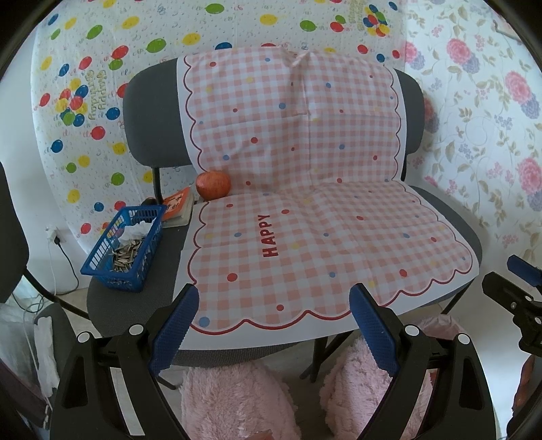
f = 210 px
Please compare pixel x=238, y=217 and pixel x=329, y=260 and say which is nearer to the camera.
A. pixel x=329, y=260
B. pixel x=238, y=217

A

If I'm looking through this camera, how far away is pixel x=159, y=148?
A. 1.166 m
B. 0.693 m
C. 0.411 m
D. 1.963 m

C

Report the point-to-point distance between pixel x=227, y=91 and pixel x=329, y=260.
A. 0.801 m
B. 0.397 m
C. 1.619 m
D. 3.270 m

B

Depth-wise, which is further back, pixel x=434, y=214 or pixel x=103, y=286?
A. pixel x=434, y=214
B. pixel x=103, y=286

A

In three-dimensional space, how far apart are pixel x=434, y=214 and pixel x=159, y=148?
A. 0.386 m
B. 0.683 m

B

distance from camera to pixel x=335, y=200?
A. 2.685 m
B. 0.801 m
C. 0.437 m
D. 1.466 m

C

